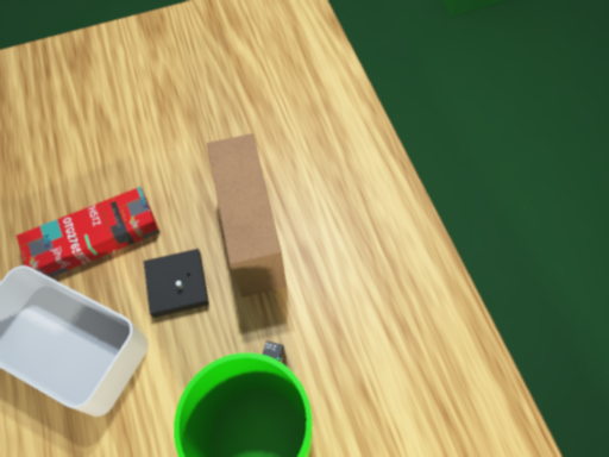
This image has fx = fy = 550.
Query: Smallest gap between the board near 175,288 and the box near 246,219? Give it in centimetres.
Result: 4
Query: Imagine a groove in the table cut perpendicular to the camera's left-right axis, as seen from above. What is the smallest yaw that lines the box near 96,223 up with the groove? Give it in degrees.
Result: 68
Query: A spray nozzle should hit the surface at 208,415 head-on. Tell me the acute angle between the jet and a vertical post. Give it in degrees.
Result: 87
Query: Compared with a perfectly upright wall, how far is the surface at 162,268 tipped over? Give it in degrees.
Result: 90
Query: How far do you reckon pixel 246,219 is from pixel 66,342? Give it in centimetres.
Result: 25
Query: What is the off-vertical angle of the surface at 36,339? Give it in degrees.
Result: 90
